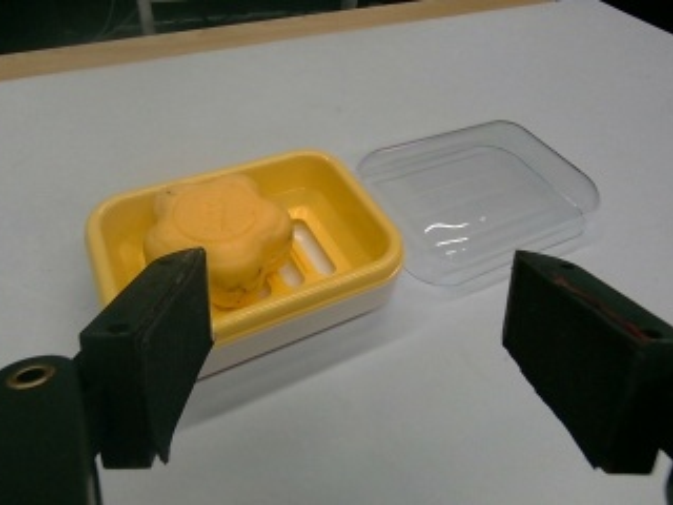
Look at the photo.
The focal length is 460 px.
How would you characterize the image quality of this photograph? The image is somewhat soft and grainy, although the main objects remain clearly recognizable.
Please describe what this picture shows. Two dark gripper fingers extend over a pale table on which a yellow and white soap dish holds an orange-yellow soap, with a clear plastic lid lying beside it.
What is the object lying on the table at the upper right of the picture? A clear plastic lid
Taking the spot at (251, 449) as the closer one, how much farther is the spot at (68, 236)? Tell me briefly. Estimated 5.9 centimetres.
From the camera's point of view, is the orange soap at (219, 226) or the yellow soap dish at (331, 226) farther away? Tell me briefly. The yellow soap dish, by depth.
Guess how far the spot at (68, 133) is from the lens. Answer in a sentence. I'd estimate 29.1 centimetres.
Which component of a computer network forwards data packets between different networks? A router
